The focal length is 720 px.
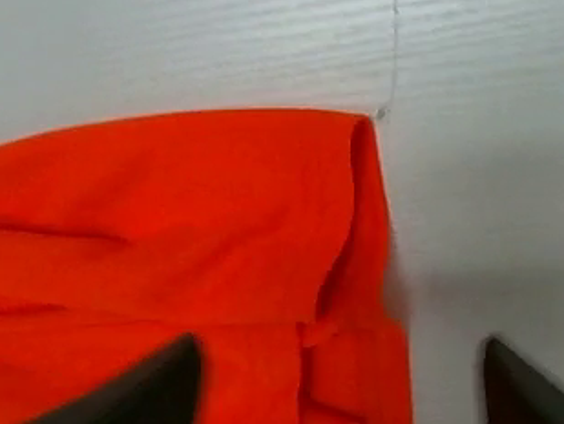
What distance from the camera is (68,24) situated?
0.275m

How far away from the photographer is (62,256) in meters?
0.284

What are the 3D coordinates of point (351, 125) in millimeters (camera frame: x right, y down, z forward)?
(24, -29, 247)

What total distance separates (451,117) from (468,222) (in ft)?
0.119

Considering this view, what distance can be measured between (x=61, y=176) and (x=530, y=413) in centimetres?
22.1

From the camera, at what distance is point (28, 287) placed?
28.9cm

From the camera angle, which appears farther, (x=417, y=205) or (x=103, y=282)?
(x=103, y=282)

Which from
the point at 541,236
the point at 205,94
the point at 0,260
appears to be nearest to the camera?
the point at 541,236

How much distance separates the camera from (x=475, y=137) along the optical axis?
0.239 meters

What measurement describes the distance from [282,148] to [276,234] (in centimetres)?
3.1

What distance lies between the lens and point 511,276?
24.4cm

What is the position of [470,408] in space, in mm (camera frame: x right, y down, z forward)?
(70, 73, 257)

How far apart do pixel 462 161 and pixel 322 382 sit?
0.324ft

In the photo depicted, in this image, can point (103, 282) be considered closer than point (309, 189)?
No

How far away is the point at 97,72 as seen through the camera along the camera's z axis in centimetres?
27.5

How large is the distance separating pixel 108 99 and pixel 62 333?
0.094m

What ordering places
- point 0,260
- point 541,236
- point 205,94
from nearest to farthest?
point 541,236, point 205,94, point 0,260

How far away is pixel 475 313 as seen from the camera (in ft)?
0.819

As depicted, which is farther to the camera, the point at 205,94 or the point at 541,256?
the point at 205,94

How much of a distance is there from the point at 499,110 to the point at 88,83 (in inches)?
5.87

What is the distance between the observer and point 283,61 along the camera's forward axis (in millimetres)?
254

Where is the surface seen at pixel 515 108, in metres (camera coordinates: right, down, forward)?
(0.078, -0.034, 0.234)

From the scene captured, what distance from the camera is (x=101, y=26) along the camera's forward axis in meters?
0.271
